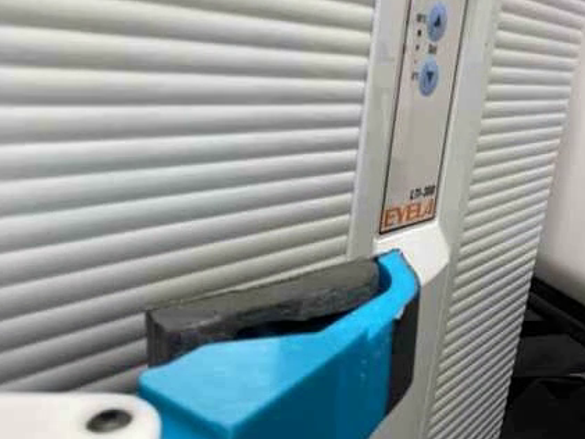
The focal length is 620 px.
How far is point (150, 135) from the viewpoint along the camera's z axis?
140 mm

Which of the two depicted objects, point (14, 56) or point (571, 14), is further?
point (571, 14)

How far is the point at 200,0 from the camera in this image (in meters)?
0.139

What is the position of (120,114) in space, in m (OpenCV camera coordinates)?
(-0.037, -0.022, 0.133)

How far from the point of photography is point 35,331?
5.27 inches

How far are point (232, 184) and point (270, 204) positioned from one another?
1.7 cm

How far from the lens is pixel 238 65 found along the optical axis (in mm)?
152

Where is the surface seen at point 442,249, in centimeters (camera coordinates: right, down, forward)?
(6.0, 1.2, 25.1)

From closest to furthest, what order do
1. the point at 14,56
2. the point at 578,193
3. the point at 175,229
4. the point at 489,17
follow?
the point at 14,56
the point at 175,229
the point at 489,17
the point at 578,193

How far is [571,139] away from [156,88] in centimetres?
30.8

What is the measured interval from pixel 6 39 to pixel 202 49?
43mm

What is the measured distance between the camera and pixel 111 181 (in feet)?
0.448

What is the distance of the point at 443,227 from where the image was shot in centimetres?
25.0

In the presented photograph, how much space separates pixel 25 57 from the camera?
11.7 centimetres

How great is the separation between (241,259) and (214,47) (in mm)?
57

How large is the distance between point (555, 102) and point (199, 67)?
19.8cm

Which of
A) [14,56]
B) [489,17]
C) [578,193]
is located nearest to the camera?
[14,56]

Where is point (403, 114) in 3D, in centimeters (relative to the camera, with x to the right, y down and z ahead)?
(3.8, -3.6, 21.1)

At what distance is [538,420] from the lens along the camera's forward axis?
1.671ft

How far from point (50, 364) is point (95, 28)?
0.072 m

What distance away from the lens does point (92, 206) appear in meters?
0.135

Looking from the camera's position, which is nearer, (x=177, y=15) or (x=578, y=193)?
(x=177, y=15)

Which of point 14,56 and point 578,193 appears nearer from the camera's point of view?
point 14,56
